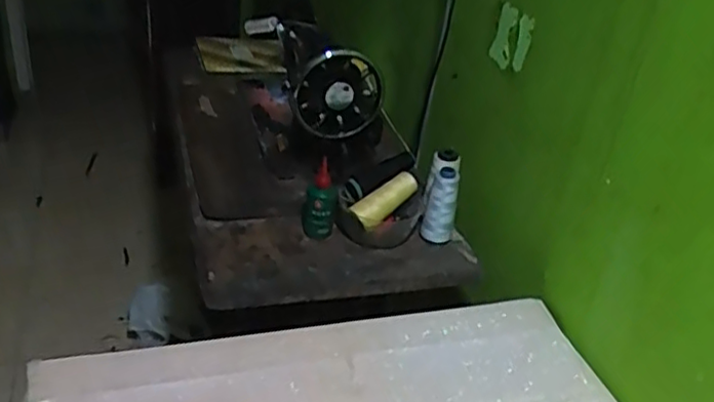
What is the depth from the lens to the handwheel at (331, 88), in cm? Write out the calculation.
Edges: (292, 94), (382, 94)
Actual span across the line of sight ~ 13.4 cm
Span in pixels = 382 - 292 = 90 px
Focal length ~ 690 px
Depth = focal length * actual span / span in pixels = 690 * 13.4 / 90 = 102.7 cm
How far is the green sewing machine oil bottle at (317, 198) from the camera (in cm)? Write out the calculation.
Edges: (325, 156), (313, 238)
Actual span across the line of sight ~ 11.7 cm
Span in pixels = sqrt((325 - 313)**2 + (238 - 156)**2) = 83 px
Depth = focal length * actual span / span in pixels = 690 * 11.7 / 83 = 97.3 cm
